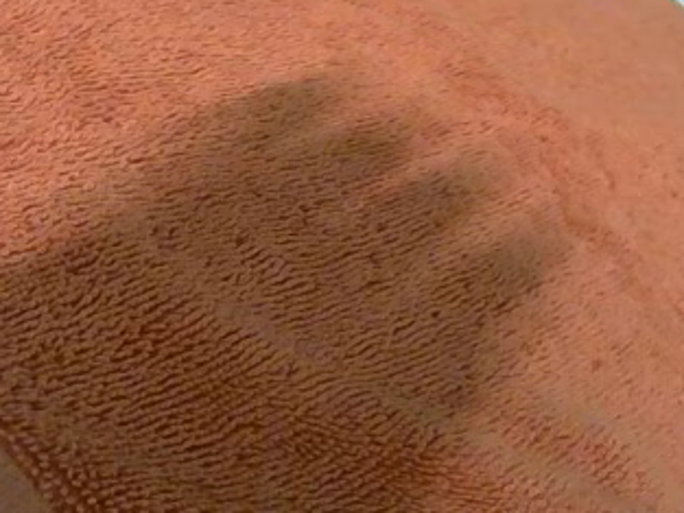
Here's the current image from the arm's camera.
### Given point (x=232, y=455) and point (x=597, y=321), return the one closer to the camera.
point (x=232, y=455)

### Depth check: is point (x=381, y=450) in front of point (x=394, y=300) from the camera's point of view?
yes

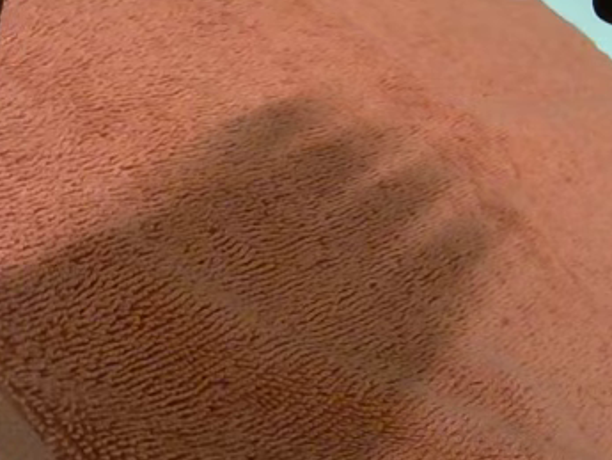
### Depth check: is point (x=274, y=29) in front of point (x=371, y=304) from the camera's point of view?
no

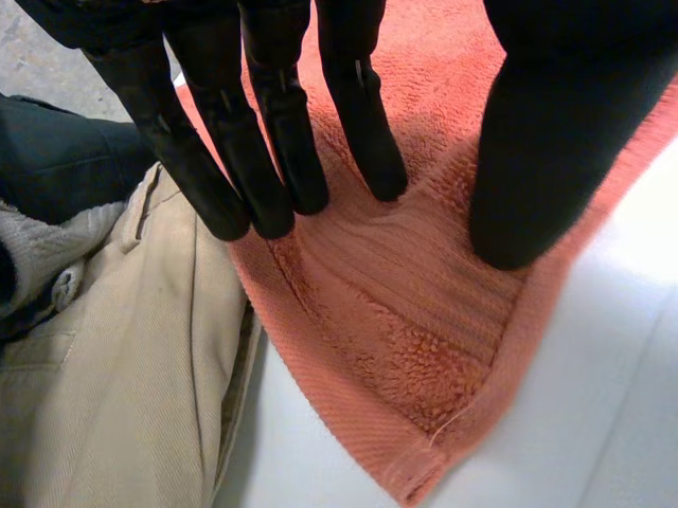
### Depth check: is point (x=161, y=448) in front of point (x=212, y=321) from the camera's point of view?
yes

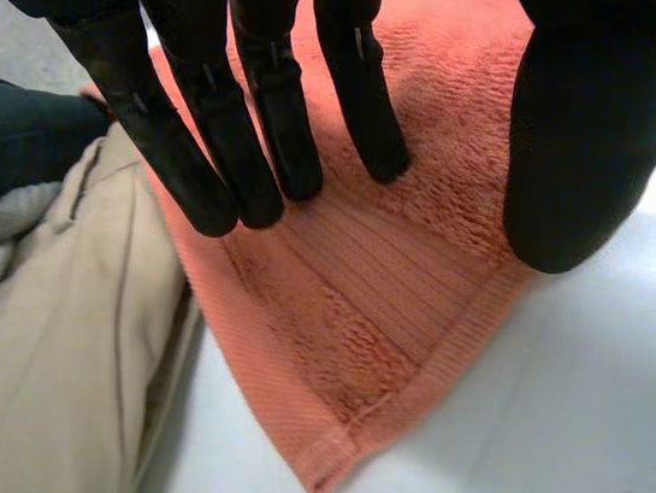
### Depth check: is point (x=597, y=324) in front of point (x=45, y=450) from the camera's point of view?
yes

